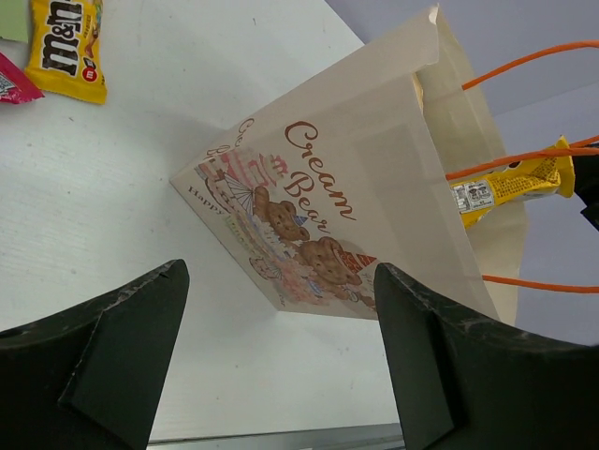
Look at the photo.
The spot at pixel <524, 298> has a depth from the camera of 74.2 centimeters.
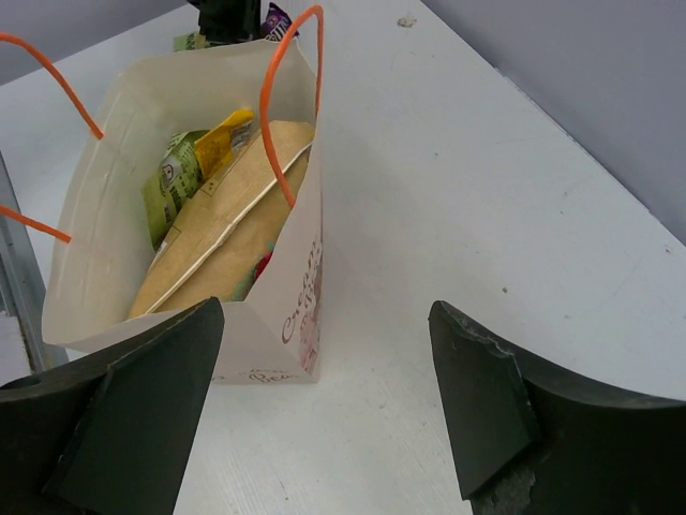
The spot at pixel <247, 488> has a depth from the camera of 42.6 centimeters.
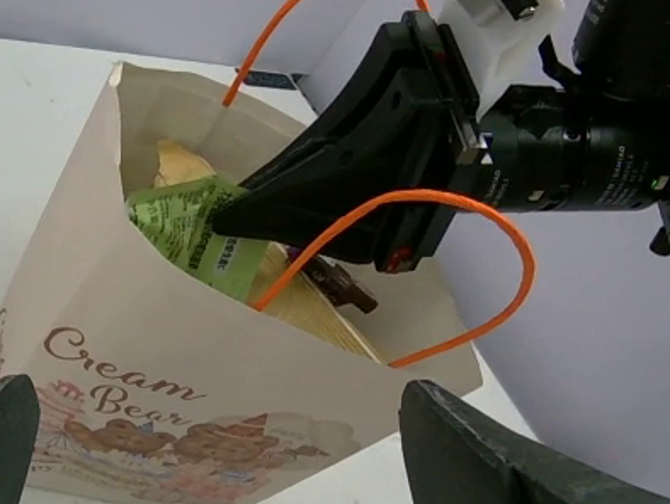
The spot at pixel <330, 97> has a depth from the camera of 107.0 centimeters.
